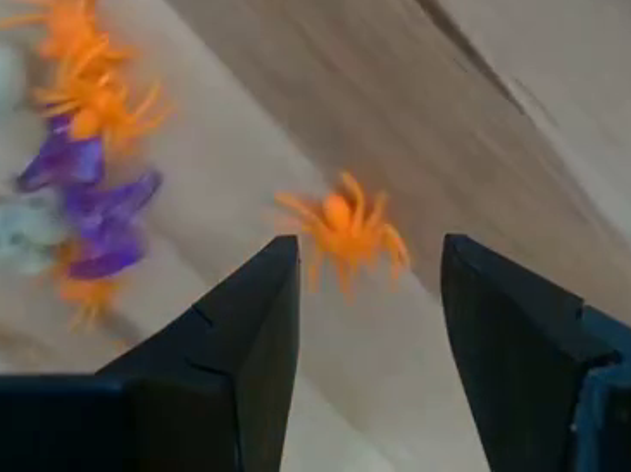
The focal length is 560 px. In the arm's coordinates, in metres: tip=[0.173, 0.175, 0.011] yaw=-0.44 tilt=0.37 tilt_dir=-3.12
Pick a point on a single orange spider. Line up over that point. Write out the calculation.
Single orange spider: pixel (343, 226)
Where the gripper would land: (402, 202)
Error right in the image ≈ -0.014 m
Error up in the image ≈ -0.009 m
Image right, in the arm's axes = (cos(yaw), sin(yaw)) = (cos(-0.44), sin(-0.44)) = (0.905, -0.426)
Image up, in the arm's axes = (-sin(yaw), cos(yaw)) = (0.426, 0.905)
Move = error right × image right + error up × image up = -0.014 × (0.905, -0.426) + (-0.009) × (0.426, 0.905) = (-0.017, -0.002) m
Target = tip + move = (0.173, 0.175) + (-0.017, -0.002) = (0.156, 0.173) m
Length of the move = √((-0.017)² + (-0.002)²) = 0.017 m
Lined up before moving (within 0.02 m)? 0.017 < 0.02, so yes
